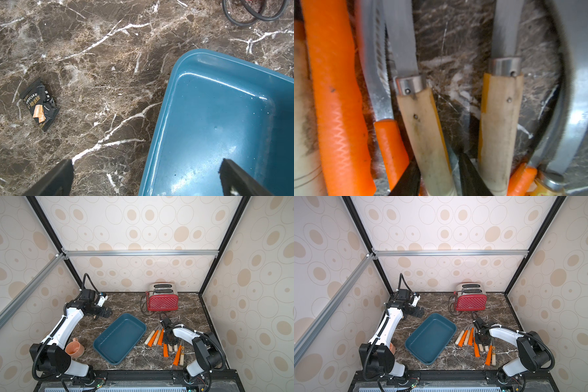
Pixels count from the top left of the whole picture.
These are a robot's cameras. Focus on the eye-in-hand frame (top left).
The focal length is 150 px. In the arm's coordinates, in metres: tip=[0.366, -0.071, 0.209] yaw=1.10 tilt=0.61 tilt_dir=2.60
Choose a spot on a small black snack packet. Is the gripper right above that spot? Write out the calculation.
Small black snack packet: at (40, 106)
Where the gripper would land: (142, 124)
Offset right in the image ≈ -0.179 m
Offset up in the image ≈ 0.034 m
Image right, in the arm's axes = (cos(yaw), sin(yaw)) = (cos(1.10), sin(1.10)) = (0.454, 0.891)
Image up, in the arm's axes = (-sin(yaw), cos(yaw)) = (-0.891, 0.454)
Move = offset right × image right + offset up × image up = -0.179 × (0.454, 0.891) + 0.034 × (-0.891, 0.454) = (-0.112, -0.144) m
New position = tip + move = (0.366, -0.071) + (-0.112, -0.144) = (0.254, -0.215) m
Distance to move = √((-0.112)² + (-0.144)²) = 0.182 m
Lined up (within 0.02 m)? 0.182 ≥ 0.02, so no
